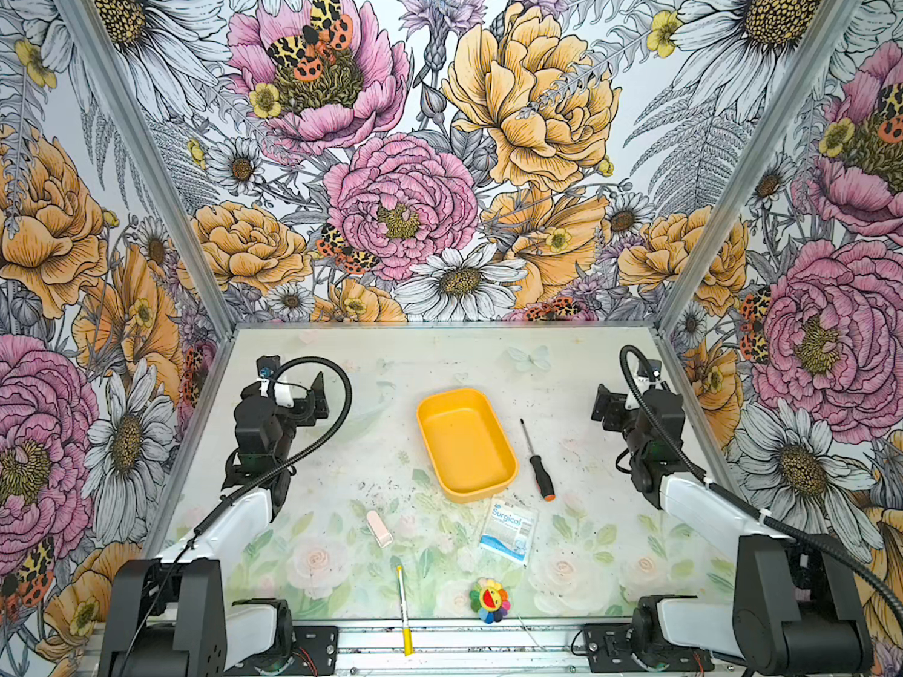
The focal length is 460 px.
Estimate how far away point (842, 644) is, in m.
0.42
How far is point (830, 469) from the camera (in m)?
0.77
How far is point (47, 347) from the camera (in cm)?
68.4
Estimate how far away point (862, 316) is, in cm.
71.4
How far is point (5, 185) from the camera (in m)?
0.61
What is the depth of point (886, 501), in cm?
67.8
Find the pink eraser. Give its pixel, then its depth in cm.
(379, 530), 85.7 cm
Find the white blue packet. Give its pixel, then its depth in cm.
(509, 530), 87.8 cm
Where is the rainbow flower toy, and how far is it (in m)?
(488, 598), 0.795 m
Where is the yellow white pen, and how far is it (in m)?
(408, 637), 0.766 m
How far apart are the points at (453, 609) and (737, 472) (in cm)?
69.0
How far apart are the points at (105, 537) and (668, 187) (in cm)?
129.0
